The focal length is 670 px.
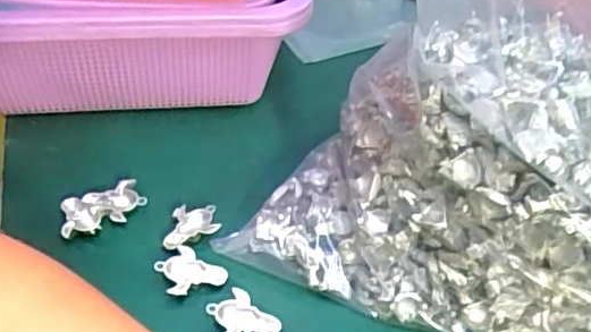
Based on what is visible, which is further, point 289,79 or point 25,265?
point 289,79

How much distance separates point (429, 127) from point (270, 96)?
0.200 metres

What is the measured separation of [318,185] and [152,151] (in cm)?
11.4

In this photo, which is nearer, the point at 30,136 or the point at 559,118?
the point at 559,118

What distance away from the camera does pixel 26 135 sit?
1.429 feet

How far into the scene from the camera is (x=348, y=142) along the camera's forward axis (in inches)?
15.00

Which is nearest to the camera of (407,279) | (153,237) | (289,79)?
(407,279)

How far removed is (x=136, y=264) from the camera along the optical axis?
36.1 centimetres

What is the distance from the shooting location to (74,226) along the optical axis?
1.221 ft

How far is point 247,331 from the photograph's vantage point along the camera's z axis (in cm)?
33.2

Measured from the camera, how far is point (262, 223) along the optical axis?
378 mm

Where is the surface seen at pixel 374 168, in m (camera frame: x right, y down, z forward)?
(0.041, 0.001, 0.347)

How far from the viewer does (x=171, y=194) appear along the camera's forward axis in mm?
401

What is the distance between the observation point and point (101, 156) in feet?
1.384

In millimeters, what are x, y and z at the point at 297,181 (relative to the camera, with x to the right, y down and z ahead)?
(1, 9, 392)

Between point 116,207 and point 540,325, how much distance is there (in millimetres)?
234

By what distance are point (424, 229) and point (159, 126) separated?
211 mm

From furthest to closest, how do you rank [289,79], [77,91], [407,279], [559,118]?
[289,79] → [77,91] → [407,279] → [559,118]

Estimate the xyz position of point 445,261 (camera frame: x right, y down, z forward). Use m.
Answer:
(0.070, 0.045, 0.315)

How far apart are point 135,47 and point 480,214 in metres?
0.224

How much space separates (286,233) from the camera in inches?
14.50

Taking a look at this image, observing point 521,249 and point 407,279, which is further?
point 407,279
